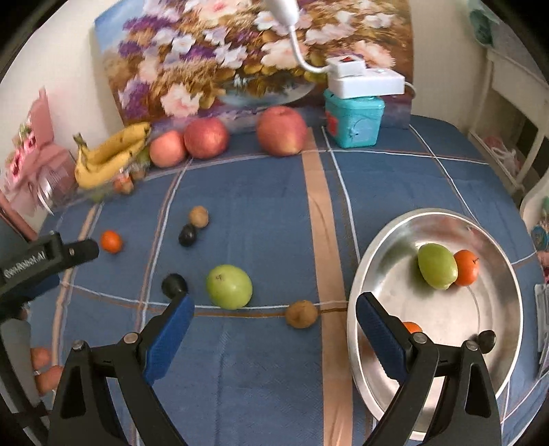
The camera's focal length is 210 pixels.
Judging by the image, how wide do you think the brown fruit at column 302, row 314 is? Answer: Approx. 2.9cm
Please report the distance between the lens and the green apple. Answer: Approx. 16.0cm
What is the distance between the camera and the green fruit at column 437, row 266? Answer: Approx. 15.1cm
